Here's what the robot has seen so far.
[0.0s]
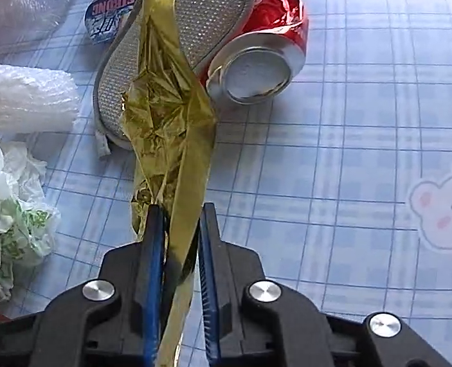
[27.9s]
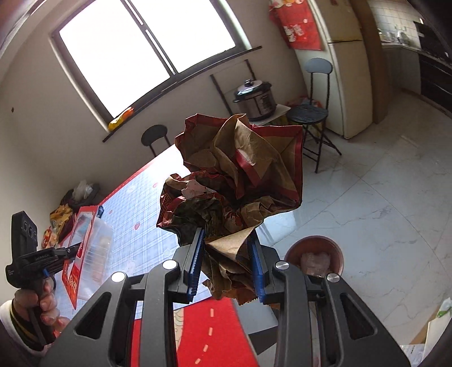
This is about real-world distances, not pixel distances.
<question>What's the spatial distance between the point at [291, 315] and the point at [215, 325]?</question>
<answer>215 mm</answer>
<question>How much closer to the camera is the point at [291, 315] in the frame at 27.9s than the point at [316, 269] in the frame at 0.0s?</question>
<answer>176 mm</answer>
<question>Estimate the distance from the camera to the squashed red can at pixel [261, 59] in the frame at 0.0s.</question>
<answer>233 mm</answer>
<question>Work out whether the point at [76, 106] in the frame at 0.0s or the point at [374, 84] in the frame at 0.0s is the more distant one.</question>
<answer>the point at [76, 106] in the frame at 0.0s</answer>
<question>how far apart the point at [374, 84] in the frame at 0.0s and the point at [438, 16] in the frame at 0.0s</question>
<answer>85 mm</answer>
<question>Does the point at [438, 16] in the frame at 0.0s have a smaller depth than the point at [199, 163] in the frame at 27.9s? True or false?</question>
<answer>false</answer>
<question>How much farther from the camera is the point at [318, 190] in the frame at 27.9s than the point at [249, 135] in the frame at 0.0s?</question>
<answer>808 mm</answer>
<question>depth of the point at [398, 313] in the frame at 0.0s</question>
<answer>197 mm</answer>
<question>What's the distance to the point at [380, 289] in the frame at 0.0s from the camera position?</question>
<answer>205 mm</answer>
